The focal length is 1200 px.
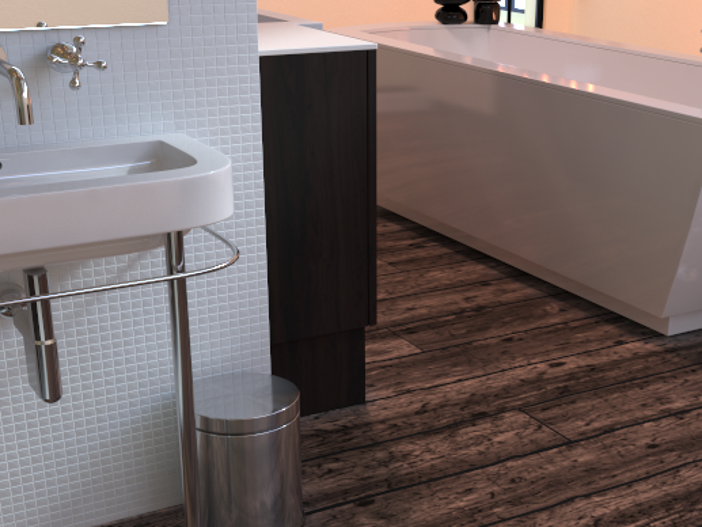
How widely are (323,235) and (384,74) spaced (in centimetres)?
164

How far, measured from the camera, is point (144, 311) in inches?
88.3

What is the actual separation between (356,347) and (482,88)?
1.18 metres

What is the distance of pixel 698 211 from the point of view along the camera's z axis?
292cm

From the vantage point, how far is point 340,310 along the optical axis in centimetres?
274

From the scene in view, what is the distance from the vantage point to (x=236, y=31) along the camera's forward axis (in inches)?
85.1

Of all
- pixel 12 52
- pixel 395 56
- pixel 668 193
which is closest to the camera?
pixel 12 52

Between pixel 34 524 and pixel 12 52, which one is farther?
pixel 34 524

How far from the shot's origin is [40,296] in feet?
5.82

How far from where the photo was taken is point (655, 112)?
298cm

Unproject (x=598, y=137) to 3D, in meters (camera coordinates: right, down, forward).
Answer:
(0.66, -0.34, 3.20)

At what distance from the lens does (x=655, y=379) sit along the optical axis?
298cm

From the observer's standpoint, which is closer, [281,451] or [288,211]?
[281,451]

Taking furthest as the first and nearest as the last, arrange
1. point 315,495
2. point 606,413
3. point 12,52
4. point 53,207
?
1. point 606,413
2. point 315,495
3. point 12,52
4. point 53,207

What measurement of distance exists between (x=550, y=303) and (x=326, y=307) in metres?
1.04

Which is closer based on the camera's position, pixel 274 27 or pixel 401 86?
pixel 274 27

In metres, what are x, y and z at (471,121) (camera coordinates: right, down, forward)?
(0.38, -0.44, 3.74)

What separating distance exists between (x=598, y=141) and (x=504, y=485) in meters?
1.13

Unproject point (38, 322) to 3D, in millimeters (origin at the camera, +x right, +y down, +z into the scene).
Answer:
(-468, 90, 1856)

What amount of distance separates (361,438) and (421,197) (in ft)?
5.24

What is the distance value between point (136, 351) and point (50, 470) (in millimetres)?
270

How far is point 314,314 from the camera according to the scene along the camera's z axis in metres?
2.71

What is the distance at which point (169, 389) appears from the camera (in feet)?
7.61
